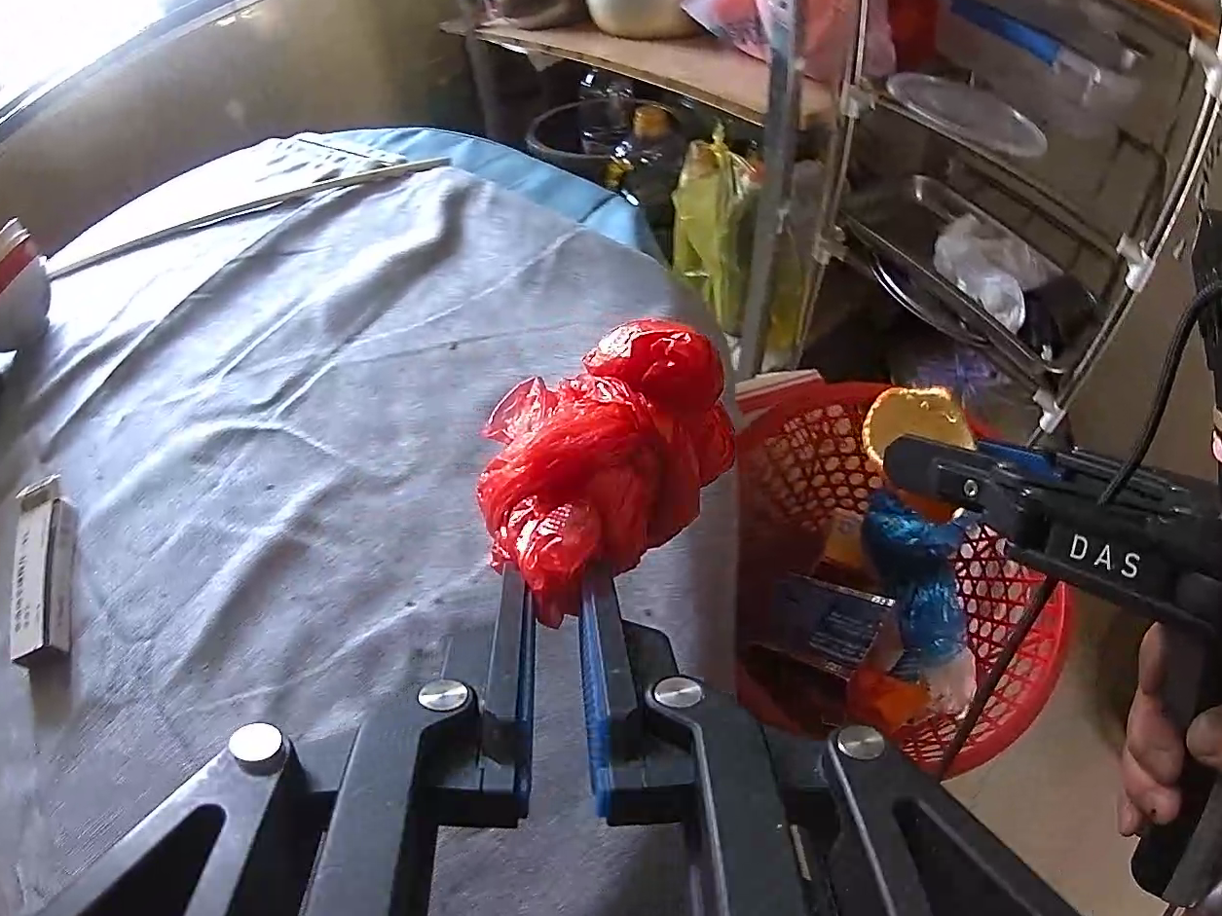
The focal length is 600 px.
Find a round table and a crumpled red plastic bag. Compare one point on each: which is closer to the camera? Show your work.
Round table: pixel (315, 382), depth ≈ 33.0 cm
Crumpled red plastic bag: pixel (608, 450), depth ≈ 12.8 cm
Depths: 12.8 < 33.0
Answer: crumpled red plastic bag
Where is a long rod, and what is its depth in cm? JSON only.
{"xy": [355, 178], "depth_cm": 47.2}
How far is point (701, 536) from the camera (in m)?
0.240
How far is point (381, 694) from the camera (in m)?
0.218
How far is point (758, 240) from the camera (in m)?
0.633
